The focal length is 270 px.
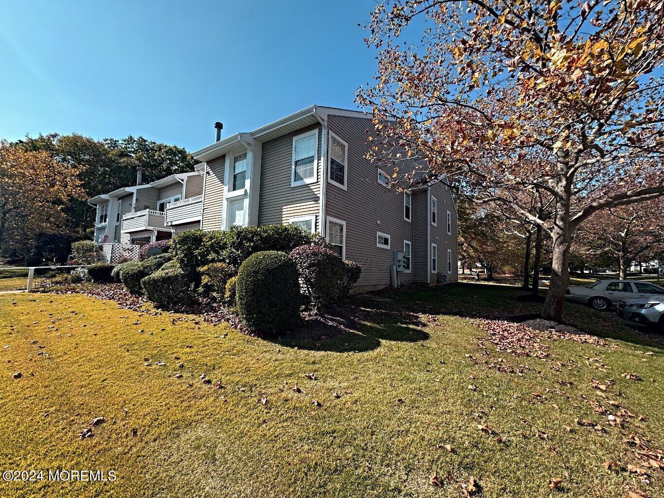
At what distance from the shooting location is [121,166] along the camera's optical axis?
32.1 metres

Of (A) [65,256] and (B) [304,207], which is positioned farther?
(A) [65,256]

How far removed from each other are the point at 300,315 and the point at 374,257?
23.0 ft

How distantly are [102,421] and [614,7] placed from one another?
29.6 ft

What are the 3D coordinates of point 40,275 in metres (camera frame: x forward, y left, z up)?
(15.80, 17.17, -1.59)

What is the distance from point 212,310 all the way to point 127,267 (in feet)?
19.3

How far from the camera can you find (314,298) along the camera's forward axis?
6.59 metres

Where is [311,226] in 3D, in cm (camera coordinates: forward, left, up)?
(1023, 78, 84)

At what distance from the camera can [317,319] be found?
696 cm

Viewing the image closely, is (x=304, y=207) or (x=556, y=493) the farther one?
(x=304, y=207)

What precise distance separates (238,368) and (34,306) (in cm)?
804

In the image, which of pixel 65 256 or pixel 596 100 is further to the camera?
pixel 65 256

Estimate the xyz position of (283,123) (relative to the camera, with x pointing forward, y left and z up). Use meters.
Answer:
(10.73, 1.92, 5.02)

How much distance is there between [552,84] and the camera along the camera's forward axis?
3.87 metres

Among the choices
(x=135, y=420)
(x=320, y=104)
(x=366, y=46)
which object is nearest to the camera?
(x=135, y=420)

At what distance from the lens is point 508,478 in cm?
243

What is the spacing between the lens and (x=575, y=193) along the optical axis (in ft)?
31.0

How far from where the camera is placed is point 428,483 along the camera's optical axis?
233 cm

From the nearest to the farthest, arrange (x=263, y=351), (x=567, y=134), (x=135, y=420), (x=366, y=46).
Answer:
(x=135, y=420) < (x=567, y=134) < (x=263, y=351) < (x=366, y=46)

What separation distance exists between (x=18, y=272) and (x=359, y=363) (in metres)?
27.6

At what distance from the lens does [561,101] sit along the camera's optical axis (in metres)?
4.16

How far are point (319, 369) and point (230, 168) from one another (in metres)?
11.2

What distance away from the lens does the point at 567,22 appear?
5.00m
